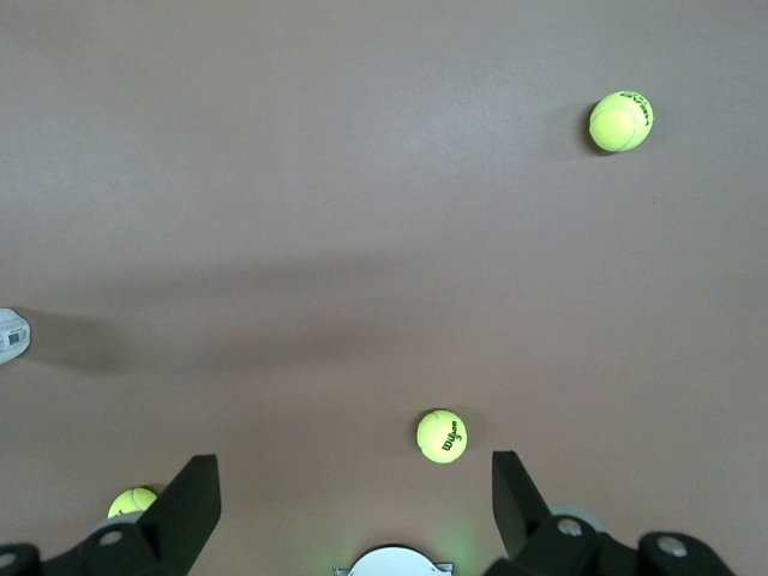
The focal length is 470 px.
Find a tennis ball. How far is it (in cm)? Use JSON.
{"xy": [622, 117], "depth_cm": 51.2}
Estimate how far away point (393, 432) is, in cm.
67.2
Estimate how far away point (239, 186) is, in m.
0.596
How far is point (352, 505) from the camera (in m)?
0.702
